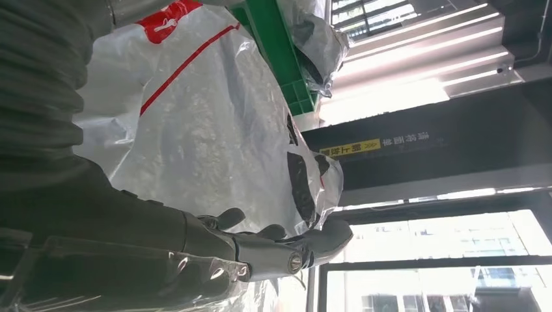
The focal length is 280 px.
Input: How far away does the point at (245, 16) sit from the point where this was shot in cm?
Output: Approximately 57.7 centimeters
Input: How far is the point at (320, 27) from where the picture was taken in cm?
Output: Approximately 59.0 centimeters
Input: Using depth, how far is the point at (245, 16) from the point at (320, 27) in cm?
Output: Approximately 16.0 centimeters
